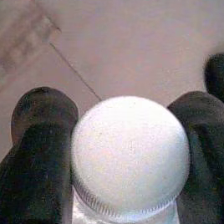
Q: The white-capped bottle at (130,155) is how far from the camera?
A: Roughly 3.0 inches from the viewpoint.
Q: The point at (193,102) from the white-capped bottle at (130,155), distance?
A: They're about 1.0 inches apart.
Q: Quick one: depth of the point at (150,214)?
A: Looks like 2.9 inches.
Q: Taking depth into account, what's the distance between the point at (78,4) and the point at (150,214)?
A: Approximately 24.0 inches.
